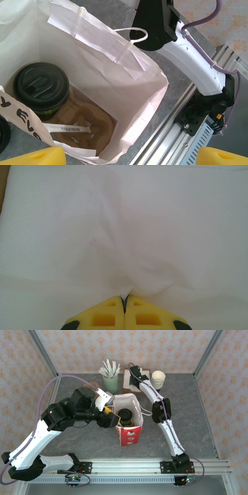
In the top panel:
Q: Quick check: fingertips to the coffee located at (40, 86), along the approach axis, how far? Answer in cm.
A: 20.7 cm ahead.
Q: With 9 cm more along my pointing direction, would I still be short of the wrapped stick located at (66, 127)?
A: yep
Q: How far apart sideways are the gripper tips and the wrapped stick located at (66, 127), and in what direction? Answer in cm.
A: 9.6 cm to the left, approximately.
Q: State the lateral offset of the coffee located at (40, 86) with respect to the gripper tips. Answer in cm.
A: For the coffee located at (40, 86): 15.0 cm to the left.
